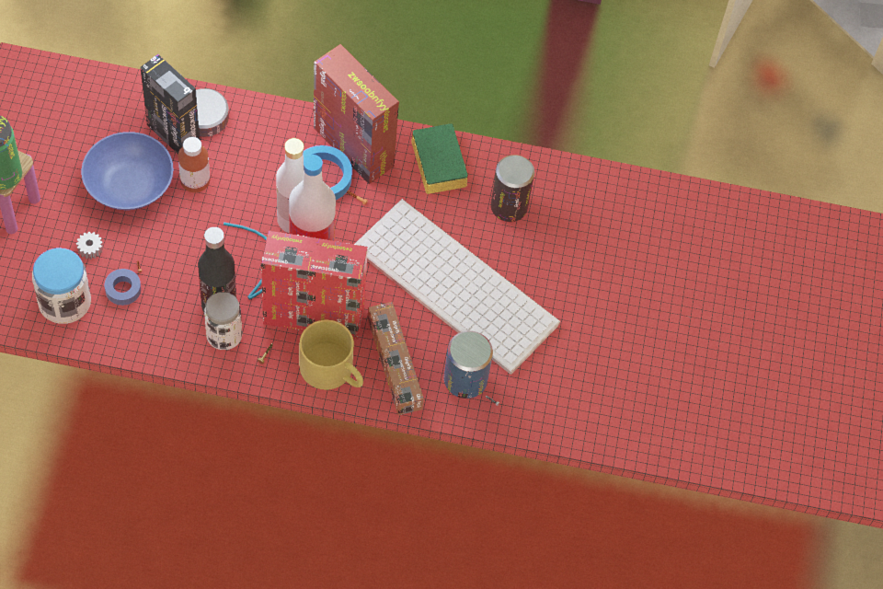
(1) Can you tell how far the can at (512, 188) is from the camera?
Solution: It's about 340 centimeters away.
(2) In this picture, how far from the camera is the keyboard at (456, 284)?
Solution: Roughly 341 centimeters.
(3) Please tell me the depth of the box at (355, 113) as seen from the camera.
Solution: It's 338 centimeters away.
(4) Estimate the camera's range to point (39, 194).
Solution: Approximately 345 centimeters.
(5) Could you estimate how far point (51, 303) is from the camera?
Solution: Roughly 328 centimeters.
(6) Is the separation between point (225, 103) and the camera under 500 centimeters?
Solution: yes
